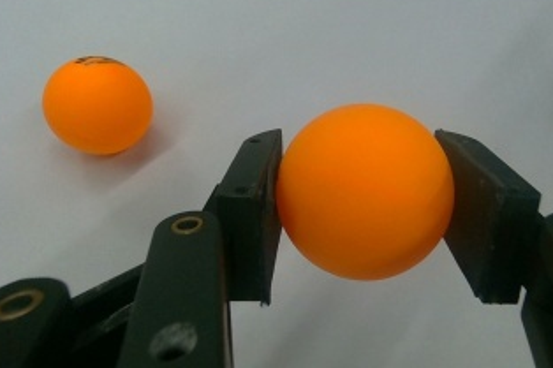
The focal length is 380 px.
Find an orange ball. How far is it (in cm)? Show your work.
Location: (363, 176)
Edge pixels: (277, 191), (453, 191)
Size in pixels = 453 − 277 = 176 px
Real size ≈ 4.0 cm
Distance from the camera = focal length × real size ÷ size in pixels = 380 × 4.0 ÷ 176 = 8.6 cm
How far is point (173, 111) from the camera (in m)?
0.187
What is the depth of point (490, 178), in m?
0.077
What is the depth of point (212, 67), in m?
0.205
